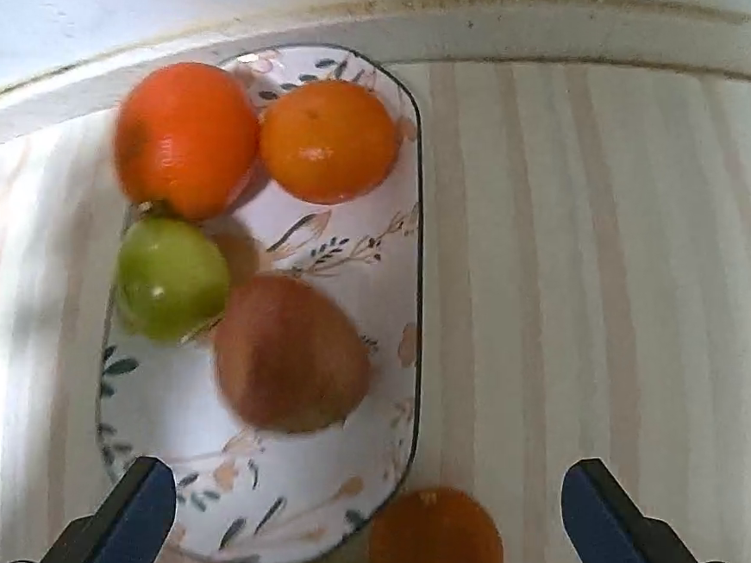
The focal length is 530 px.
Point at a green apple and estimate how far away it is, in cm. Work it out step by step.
Location: (172, 278)
Opposite edges: (160, 342), (184, 221)
Size in the image = √((184 − 160)² + (342 − 221)²) = 123 px
Real size ≈ 5.7 cm
Distance from the camera = focal length × real size / size in the image = 530 × 5.7 / 123 = 24.6 cm
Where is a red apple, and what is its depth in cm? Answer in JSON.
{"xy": [291, 356], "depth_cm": 19.2}
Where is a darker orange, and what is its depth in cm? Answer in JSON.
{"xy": [435, 550], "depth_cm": 18.7}
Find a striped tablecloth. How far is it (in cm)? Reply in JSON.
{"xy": [672, 294], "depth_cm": 24.1}
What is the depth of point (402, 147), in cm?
26.1
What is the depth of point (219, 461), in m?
0.246
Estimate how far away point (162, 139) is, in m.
0.219
